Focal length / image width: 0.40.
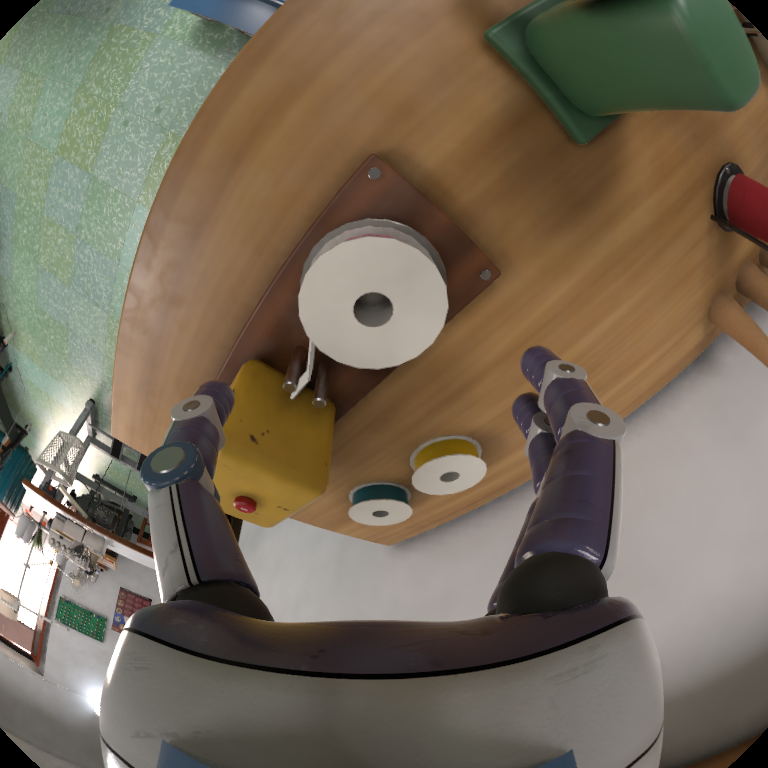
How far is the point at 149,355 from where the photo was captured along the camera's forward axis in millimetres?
247

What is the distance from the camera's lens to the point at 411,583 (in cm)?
50.5

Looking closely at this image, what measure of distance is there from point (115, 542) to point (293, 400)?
1.887 meters

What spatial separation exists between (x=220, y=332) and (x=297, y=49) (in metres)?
0.225

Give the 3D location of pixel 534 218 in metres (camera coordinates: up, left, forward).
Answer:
(0.119, -0.108, 0.183)

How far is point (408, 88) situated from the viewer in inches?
4.96

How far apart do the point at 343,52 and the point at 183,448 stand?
22.0 centimetres

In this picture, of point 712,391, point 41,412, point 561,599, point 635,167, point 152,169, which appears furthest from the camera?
point 41,412

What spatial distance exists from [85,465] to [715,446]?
12.717 feet

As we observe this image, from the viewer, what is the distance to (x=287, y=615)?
2.426 ft

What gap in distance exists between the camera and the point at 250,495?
0.671 feet

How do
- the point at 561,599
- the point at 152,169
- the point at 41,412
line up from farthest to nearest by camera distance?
the point at 41,412
the point at 152,169
the point at 561,599

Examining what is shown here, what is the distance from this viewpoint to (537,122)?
13.5 centimetres

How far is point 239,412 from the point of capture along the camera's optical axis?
191 millimetres

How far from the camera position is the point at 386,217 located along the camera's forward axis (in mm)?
171

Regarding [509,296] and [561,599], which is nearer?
[561,599]

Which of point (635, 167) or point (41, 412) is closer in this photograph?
point (635, 167)

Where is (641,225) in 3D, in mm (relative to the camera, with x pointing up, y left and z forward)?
(134, -218, 174)

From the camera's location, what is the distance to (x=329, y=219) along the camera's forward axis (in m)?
0.170

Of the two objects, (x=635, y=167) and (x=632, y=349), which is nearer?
(x=635, y=167)

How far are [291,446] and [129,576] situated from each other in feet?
15.554

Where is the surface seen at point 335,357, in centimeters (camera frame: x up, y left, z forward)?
(1.7, 3.2, 20.2)

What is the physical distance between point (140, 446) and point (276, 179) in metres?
0.405
